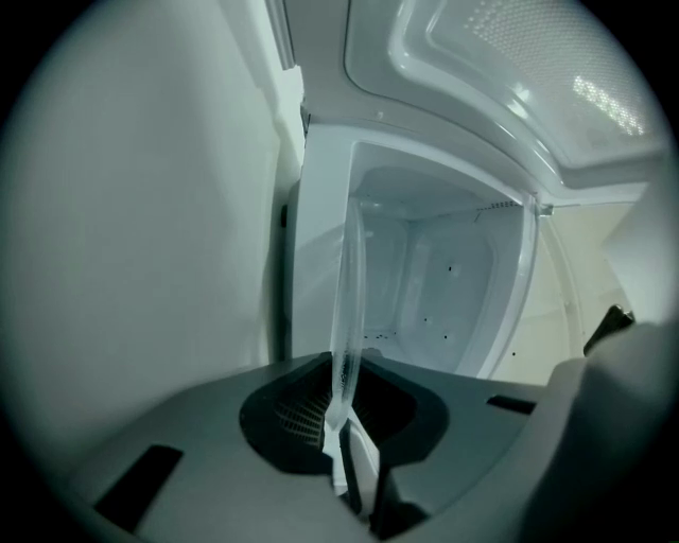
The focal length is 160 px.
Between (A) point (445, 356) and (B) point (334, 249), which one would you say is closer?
(B) point (334, 249)

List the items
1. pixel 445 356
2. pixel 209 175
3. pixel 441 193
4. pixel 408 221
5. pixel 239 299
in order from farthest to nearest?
pixel 408 221, pixel 445 356, pixel 441 193, pixel 239 299, pixel 209 175

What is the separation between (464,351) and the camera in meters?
0.165

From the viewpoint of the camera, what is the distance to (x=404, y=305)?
35.3cm

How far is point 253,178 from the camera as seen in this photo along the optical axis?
0.068 m

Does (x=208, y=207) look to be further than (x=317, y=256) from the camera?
No

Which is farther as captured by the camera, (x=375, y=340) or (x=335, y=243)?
(x=375, y=340)

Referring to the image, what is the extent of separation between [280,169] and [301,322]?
106 millimetres

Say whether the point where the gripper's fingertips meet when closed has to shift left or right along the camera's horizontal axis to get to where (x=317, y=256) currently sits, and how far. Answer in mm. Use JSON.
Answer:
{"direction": "left", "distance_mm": 21}

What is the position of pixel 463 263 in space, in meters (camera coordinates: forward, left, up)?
(0.201, -0.179, 0.012)

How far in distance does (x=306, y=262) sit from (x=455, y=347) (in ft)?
0.782

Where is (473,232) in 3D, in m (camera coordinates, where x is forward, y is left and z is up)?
(0.171, -0.174, 0.051)

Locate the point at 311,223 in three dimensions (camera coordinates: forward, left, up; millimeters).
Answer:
(87, 16, 27)

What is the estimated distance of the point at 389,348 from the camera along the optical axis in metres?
0.326

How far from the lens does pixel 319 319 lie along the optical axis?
0.098m

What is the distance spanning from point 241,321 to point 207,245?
4.5cm

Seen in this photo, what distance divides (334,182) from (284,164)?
1.99 inches

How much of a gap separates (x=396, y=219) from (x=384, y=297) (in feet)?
0.604

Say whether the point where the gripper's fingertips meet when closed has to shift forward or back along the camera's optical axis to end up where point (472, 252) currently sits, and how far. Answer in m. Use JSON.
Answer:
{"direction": "forward", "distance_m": 0.068}

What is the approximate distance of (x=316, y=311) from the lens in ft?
0.316

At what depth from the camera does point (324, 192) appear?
0.084 metres

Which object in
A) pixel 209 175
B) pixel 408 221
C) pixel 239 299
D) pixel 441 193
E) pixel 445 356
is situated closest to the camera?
pixel 209 175

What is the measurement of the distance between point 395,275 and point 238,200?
353 millimetres

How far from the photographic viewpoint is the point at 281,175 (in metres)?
0.100

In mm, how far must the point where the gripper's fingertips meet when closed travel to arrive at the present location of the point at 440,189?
179

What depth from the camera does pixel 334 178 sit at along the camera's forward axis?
0.272 ft

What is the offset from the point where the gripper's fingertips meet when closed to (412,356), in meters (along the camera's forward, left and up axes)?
(0.178, -0.137, -0.119)
